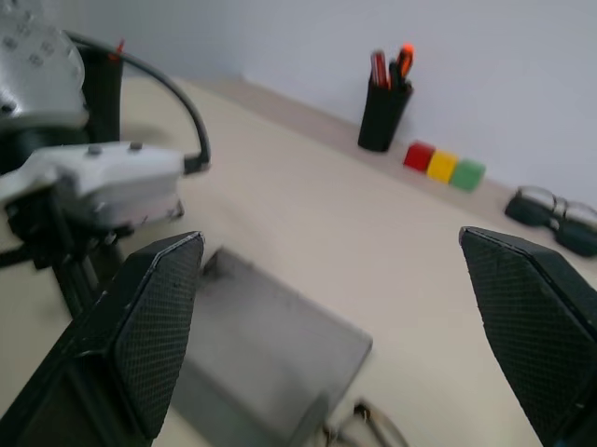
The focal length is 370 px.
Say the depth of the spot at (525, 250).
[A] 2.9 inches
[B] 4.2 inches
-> A
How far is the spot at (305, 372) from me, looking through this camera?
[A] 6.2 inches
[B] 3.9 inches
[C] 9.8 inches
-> C
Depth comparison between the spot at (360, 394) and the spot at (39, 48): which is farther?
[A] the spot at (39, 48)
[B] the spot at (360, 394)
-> B
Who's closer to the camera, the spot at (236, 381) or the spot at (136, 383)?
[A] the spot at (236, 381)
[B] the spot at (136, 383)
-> B
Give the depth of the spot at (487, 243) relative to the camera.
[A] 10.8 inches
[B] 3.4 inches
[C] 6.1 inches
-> B
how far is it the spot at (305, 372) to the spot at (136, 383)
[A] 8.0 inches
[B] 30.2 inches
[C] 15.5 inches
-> A
